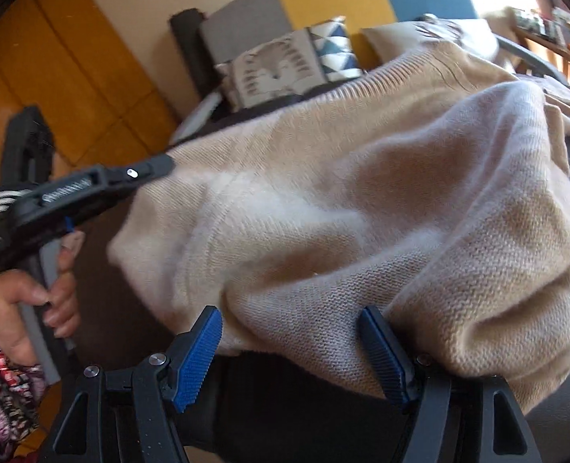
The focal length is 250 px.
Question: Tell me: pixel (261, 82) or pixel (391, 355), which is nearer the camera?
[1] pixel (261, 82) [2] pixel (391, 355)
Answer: 2

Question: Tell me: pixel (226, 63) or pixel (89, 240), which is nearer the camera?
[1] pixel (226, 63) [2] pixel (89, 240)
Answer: 2

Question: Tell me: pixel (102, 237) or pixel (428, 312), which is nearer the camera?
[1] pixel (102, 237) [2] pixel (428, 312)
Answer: 2

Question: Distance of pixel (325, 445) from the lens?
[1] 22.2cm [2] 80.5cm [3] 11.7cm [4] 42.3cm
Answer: 3

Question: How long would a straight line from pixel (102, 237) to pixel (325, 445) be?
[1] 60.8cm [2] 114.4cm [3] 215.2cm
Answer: 1

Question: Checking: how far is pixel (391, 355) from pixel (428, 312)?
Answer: 1.9cm

